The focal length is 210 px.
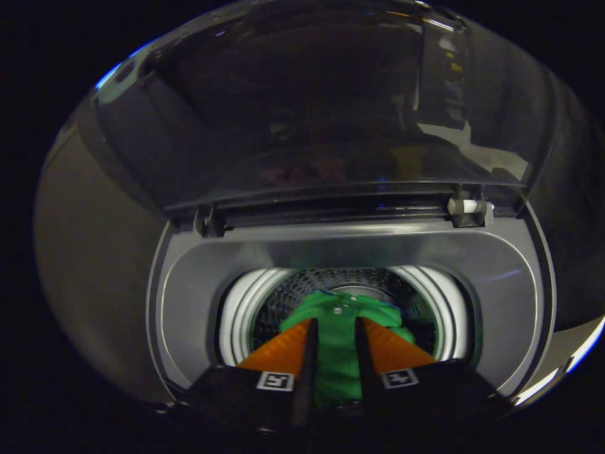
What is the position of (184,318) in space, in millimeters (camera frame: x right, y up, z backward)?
(-123, -101, -163)

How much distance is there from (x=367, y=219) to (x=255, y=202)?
0.09m

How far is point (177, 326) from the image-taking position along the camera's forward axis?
0.494 ft

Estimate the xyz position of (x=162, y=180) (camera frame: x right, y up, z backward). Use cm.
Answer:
(-13.4, 5.0, -15.7)

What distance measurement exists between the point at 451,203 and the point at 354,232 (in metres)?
0.08

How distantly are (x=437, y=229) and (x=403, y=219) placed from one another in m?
0.03

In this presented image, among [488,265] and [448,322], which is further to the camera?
[448,322]

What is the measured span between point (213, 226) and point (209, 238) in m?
0.01

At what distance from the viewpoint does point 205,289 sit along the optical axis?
0.20 meters

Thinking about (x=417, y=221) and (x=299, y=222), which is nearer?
(x=417, y=221)

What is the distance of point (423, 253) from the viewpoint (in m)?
0.15

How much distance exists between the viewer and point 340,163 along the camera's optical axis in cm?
12.8

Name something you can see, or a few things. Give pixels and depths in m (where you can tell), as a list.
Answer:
- perforated metal drum [305, 286]
- white drum ring [239, 312]
- top-loading washing machine [191, 277]: 0.185 m
- pale wall [91, 239]

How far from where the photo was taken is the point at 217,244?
173mm

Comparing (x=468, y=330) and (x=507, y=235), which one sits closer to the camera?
(x=507, y=235)

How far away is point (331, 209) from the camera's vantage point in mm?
159

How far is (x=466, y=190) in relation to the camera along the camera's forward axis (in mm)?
121

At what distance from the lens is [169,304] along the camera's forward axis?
153mm
